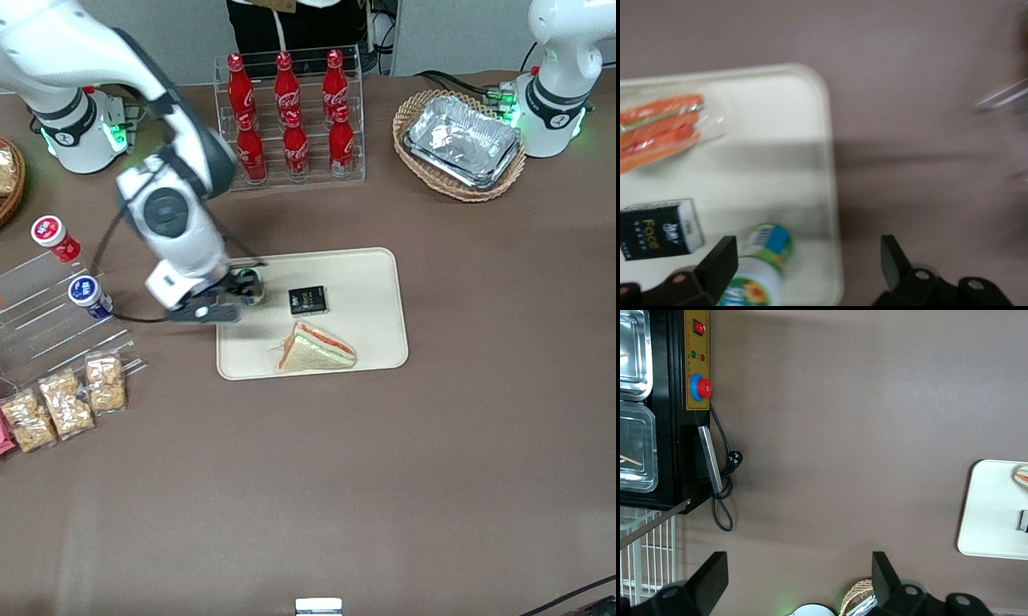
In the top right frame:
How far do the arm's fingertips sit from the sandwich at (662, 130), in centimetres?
Something like 16.2 cm.

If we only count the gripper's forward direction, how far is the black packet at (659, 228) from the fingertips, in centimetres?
Looks like 8.2 cm.

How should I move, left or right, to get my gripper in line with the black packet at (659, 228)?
Looks like left.

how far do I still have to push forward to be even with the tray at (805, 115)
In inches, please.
I'd say 3.9 in.

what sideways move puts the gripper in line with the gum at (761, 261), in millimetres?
About 46 mm left.

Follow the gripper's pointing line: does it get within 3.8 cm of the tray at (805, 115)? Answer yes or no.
No

